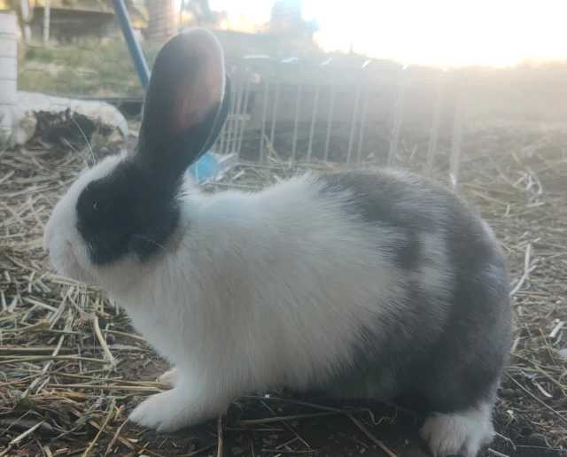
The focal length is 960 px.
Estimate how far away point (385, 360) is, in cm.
78.5
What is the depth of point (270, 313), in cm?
76.5
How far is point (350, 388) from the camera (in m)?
0.808
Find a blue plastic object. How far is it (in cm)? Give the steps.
Pixel: (211, 166)
Endpoints: (190, 174), (236, 156)
Size in pixels = sqrt((236 - 190)^2 + (174 - 156)^2) = 49 px
True size: about 7.0 cm
Depth = focal length * true size / size in pixels = 960 * 7.0 / 49 = 137.1 cm
